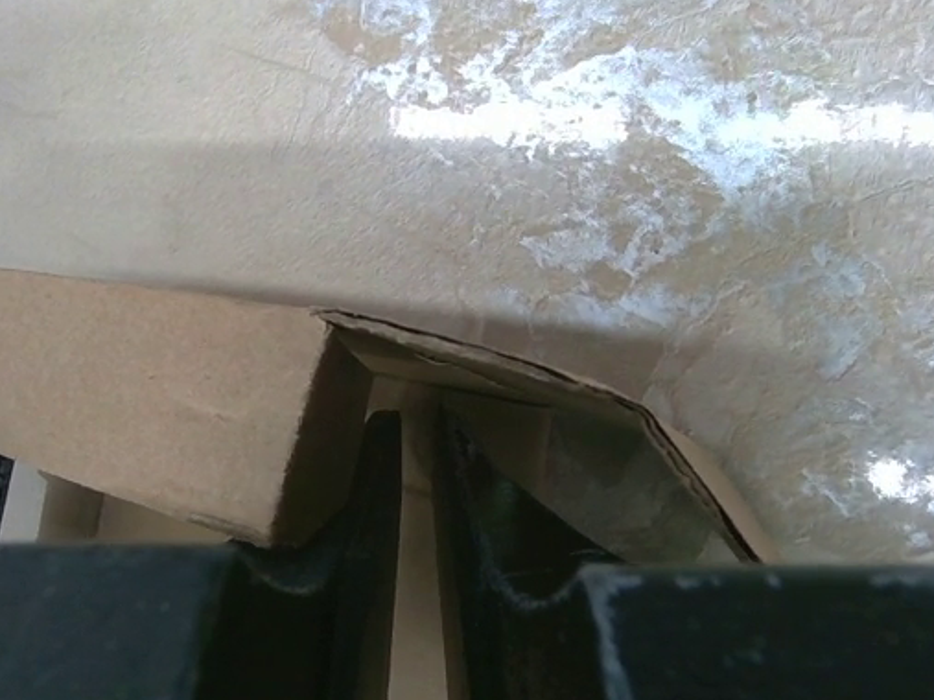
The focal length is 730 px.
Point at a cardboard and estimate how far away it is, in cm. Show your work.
Location: (207, 409)
Edges: (279, 543), (307, 314)
Apparent size = sqrt((307 - 279)**2 + (543 - 314)**2) = 231 px
True size ~ 2.5 cm
Distance from the camera = focal length * true size / apparent size = 730 * 2.5 / 231 = 7.9 cm
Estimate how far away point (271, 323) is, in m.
0.081
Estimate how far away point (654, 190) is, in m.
0.130
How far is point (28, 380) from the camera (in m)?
0.095
